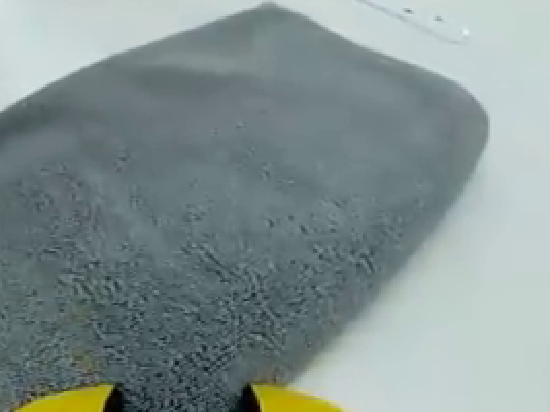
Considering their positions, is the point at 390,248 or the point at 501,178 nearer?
the point at 390,248

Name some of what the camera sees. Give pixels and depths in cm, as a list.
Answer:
- grey towel (139, 242): 14.8 cm

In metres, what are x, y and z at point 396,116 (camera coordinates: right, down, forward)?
(0.065, -0.045, 0.219)

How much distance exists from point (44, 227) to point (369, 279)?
0.401 ft

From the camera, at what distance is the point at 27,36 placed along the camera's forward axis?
0.286m

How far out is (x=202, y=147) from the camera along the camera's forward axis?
0.186m

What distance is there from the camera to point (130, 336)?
12.5 centimetres

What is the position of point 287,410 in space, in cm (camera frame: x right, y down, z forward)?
(0.5, 5.0, 9.9)

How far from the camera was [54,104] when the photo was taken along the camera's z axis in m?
0.195

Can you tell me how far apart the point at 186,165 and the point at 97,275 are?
0.061 m

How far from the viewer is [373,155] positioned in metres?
0.194

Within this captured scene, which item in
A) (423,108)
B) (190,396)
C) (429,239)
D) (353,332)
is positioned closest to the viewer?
(190,396)

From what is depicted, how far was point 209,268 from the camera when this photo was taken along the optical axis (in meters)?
0.145

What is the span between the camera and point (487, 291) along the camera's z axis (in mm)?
184

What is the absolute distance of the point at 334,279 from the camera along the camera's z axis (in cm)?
15.1

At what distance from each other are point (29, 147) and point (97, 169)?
3.9 cm

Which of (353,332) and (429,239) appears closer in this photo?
(353,332)
